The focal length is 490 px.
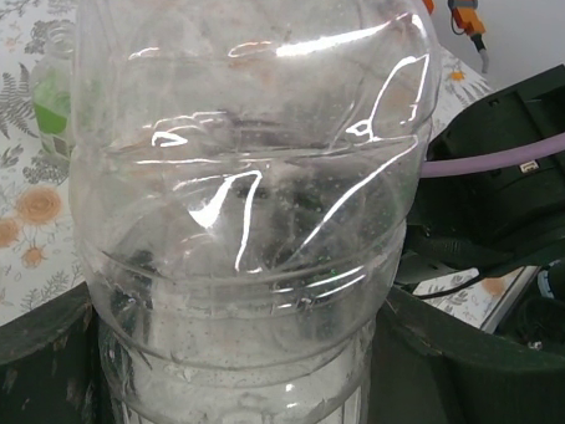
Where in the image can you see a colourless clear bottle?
(243, 173)

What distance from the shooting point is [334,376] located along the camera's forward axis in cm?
10.6

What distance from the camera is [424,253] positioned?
0.883 feet

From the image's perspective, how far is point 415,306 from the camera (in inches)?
4.16

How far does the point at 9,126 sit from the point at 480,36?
0.701 meters

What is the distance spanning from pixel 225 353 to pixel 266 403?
0.014 meters

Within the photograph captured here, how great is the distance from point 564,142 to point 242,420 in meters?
0.196

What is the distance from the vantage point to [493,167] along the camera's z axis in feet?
0.783

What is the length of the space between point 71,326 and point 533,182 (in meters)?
0.221

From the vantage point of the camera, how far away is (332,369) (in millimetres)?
105

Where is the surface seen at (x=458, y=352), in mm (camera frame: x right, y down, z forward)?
(27, 21, 77)

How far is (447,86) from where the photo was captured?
71.6cm

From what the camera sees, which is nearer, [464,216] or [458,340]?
[458,340]

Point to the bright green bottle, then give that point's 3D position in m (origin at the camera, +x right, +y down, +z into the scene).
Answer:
(54, 92), at (-0.190, -0.100, 0.387)

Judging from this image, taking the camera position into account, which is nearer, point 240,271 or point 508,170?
point 240,271

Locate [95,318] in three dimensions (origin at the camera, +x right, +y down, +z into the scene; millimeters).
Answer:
(-38, 22, 98)

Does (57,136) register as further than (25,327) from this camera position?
Yes

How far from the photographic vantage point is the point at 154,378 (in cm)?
9.8

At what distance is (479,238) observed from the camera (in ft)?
0.864
